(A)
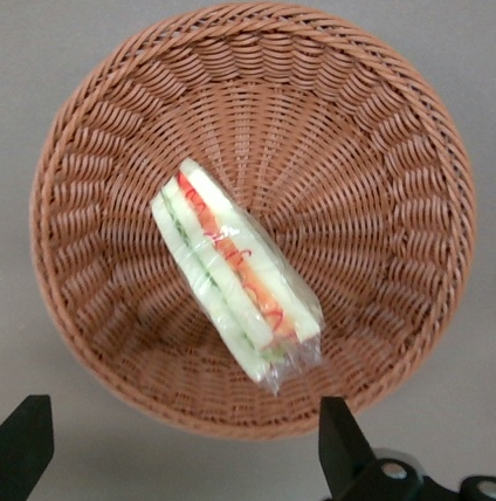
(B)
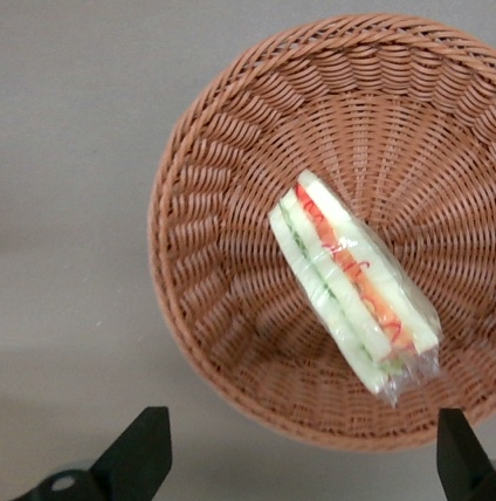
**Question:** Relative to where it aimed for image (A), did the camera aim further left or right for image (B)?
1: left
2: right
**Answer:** 1

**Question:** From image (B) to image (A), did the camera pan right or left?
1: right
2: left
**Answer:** 1

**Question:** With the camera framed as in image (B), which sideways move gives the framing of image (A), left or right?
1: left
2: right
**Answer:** 2

